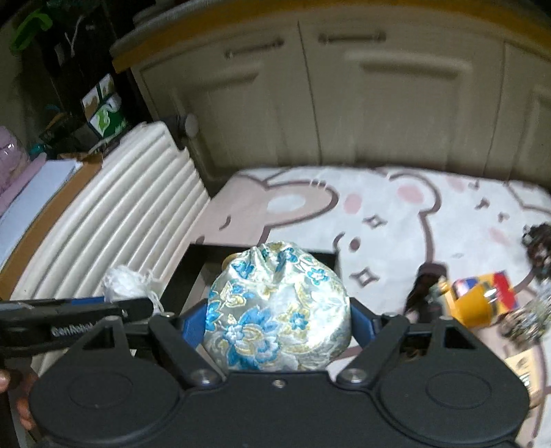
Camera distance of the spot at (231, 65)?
38.3 cm
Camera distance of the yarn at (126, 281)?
18.7 cm
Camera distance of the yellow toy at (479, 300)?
19.8 cm
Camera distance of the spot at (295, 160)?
51.6 cm
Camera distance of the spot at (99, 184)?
27.7 cm
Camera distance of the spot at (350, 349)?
25.6 cm
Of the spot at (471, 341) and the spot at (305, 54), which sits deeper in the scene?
the spot at (305, 54)
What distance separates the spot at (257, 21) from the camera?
29.6 cm
